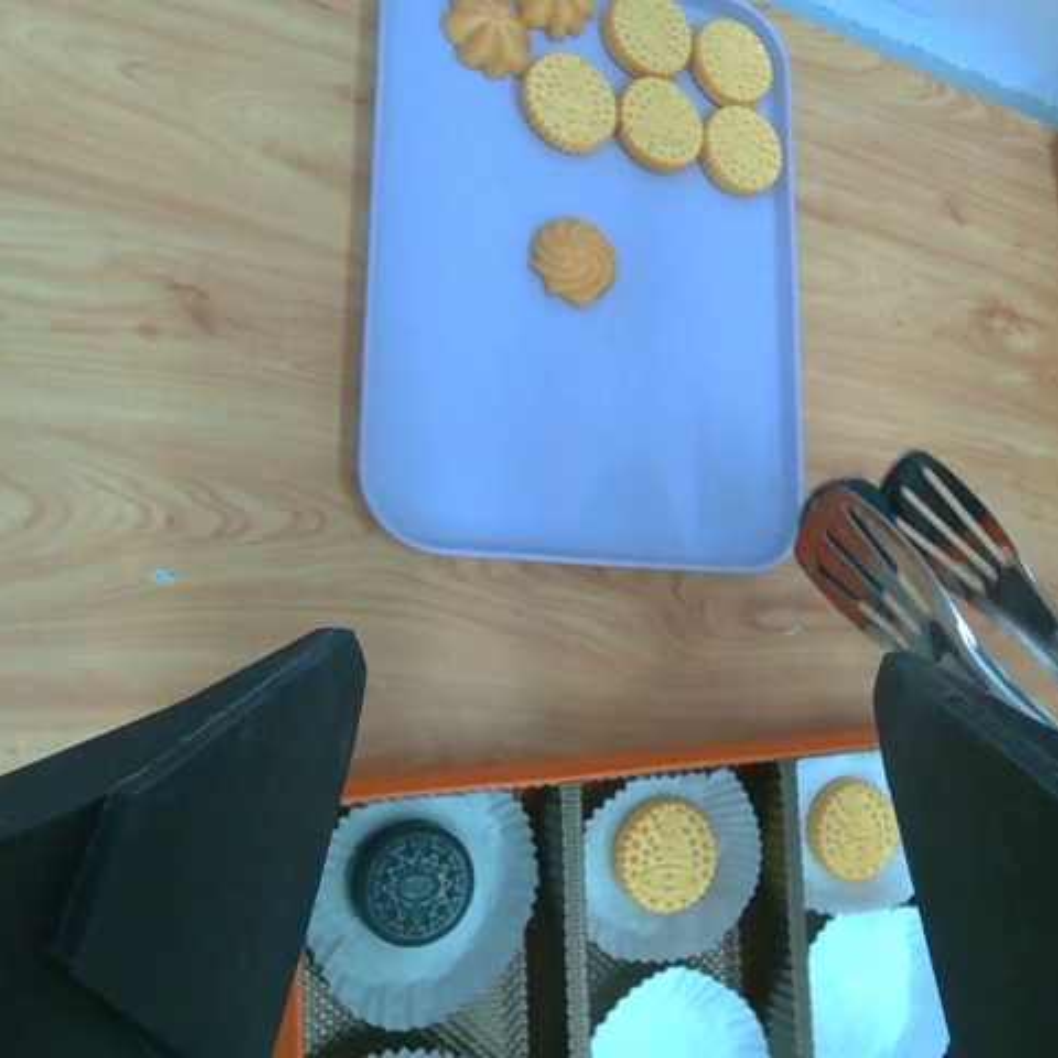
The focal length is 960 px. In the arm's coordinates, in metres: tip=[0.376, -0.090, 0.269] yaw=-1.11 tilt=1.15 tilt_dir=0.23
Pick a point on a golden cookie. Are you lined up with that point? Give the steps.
Golden cookie: pixel (664, 854)
Going straight down, the gripper lands at: (321, 707)
Offset right in the image ≈ 0.148 m
Offset up in the image ≈ -0.057 m
Image right, in the arm's axes = (cos(yaw), sin(yaw)) = (cos(-1.11), sin(-1.11)) = (0.445, -0.896)
Image up, in the arm's axes = (-sin(yaw), cos(yaw)) = (0.896, 0.445)
Move = offset right × image right + offset up × image up = 0.148 × (0.445, -0.896) + (-0.057) × (0.896, 0.445) = (0.015, -0.158) m
Target = tip + move = (0.376, -0.090) + (0.015, -0.158) = (0.391, -0.248) m
Distance to move = √(0.015² + (-0.158)²) = 0.159 m
Lined up (within 0.02 m)? 0.159 ≥ 0.02, so no
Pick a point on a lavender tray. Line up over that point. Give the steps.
Lavender tray: pixel (580, 430)
Going straight down, the gripper lands at: (321, 707)
Offset right in the image ≈ 0.104 m
Offset up in the image ≈ 0.130 m
Image right, in the arm's axes = (cos(yaw), sin(yaw)) = (cos(-1.11), sin(-1.11)) = (0.445, -0.896)
Image up, in the arm's axes = (-sin(yaw), cos(yaw)) = (0.896, 0.445)
Move = offset right × image right + offset up × image up = 0.104 × (0.445, -0.896) + 0.130 × (0.896, 0.445) = (0.163, -0.035) m
Target = tip + move = (0.376, -0.090) + (0.163, -0.035) = (0.539, -0.125) m
Distance to move = √(0.163² + (-0.035)²) = 0.167 m
Lined up to begin with (within 0.02 m)? 0.167 ≥ 0.02, so no
